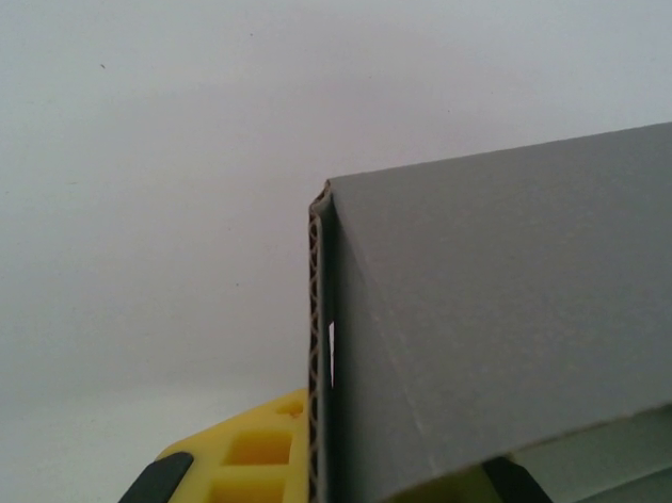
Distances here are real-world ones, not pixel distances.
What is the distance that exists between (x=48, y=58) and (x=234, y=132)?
3.80 inches

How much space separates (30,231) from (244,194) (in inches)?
3.60

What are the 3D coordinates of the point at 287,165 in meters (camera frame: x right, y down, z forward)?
(-0.024, -0.043, 0.210)

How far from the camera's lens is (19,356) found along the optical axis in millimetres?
159

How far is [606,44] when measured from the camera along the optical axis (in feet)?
0.97

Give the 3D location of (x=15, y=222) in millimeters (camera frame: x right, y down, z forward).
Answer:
(-136, -12, 175)

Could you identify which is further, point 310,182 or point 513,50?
point 513,50

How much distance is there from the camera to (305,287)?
0.19 metres

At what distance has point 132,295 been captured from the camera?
0.17 m

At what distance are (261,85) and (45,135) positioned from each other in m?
0.11

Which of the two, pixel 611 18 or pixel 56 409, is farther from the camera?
pixel 611 18

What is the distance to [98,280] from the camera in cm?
17.4

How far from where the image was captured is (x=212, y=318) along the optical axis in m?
0.18

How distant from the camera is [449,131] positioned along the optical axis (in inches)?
9.40

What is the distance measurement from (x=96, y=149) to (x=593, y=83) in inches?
11.94

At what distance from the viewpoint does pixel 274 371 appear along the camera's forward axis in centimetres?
17.7

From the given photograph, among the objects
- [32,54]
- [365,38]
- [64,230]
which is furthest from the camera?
[365,38]
